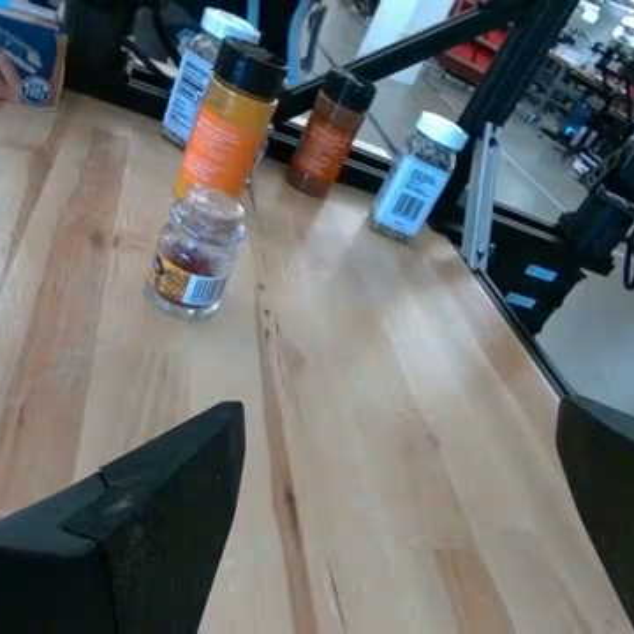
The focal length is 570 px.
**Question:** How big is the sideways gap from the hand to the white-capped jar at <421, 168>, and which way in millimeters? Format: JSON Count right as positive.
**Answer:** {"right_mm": 56}

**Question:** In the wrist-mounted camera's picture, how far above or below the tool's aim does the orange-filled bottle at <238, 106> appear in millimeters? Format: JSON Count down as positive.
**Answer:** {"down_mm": -61}

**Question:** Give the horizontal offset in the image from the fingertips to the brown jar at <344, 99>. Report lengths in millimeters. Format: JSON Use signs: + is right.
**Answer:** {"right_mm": -10}

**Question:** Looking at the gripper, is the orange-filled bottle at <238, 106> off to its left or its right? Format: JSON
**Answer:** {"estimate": "left"}

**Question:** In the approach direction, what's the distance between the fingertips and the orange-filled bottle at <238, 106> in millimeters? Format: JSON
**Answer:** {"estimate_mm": 296}

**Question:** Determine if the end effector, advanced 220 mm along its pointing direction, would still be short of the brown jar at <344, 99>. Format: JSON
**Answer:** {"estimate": true}

